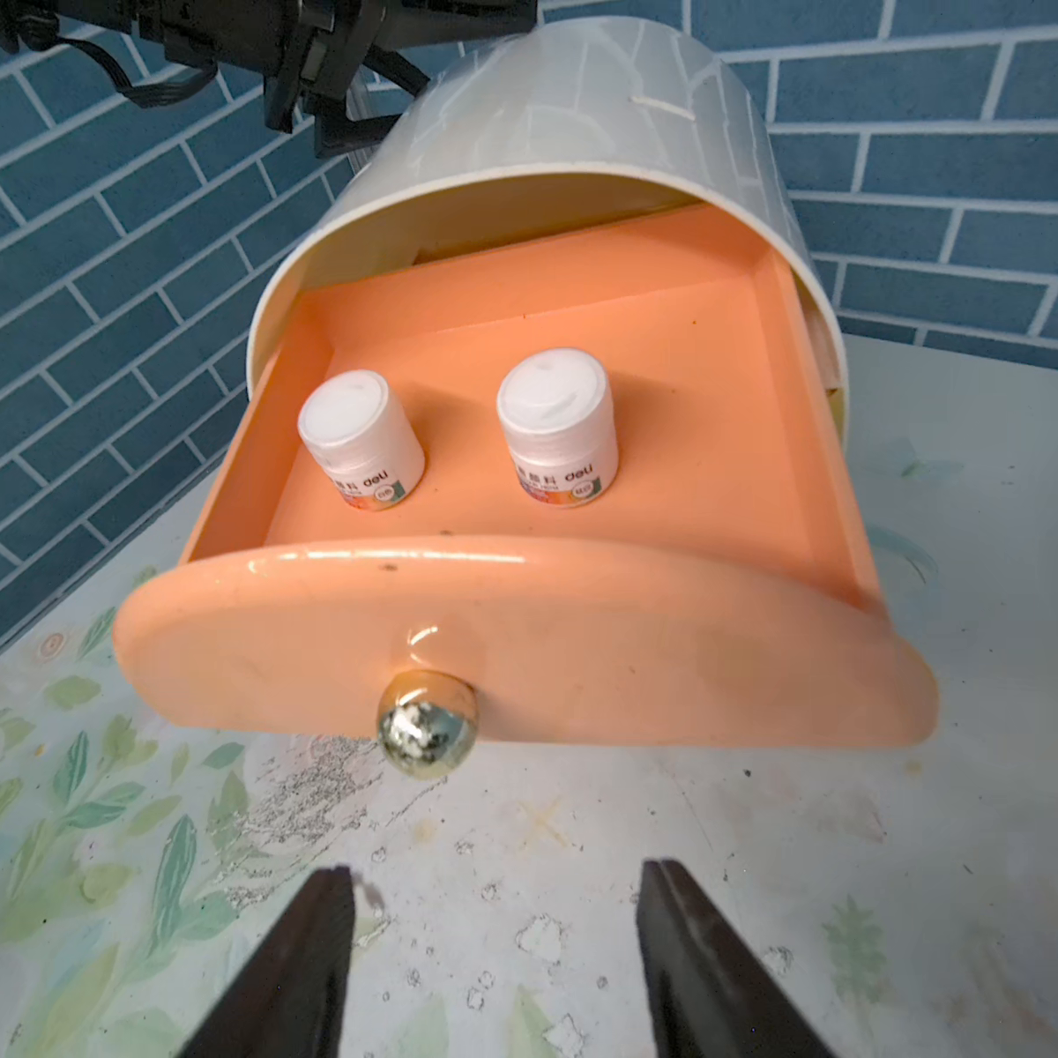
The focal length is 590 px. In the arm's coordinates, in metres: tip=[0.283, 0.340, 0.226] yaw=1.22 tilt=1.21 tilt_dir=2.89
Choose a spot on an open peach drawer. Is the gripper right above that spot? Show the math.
Open peach drawer: pixel (540, 631)
Where the gripper would land: (614, 1039)
Offset right in the image: about 0.014 m, after correcting for the viewing angle (in raw pixels, the point is left of the landing spot)
Offset up in the image: about 0.038 m
Image right, in the arm's axes = (cos(yaw), sin(yaw)) = (cos(1.22), sin(1.22)) = (0.344, 0.939)
Image up, in the arm's axes = (-sin(yaw), cos(yaw)) = (-0.939, 0.344)
Move = offset right * image right + offset up * image up = 0.014 * (0.344, 0.939) + 0.038 * (-0.939, 0.344) = (-0.031, 0.026) m
New position = tip + move = (0.283, 0.340) + (-0.031, 0.026) = (0.252, 0.366) m
Distance to move = sqrt((-0.031)^2 + 0.026^2) = 0.040 m
Lined up (within 0.02 m)? 0.040 >= 0.02, so no
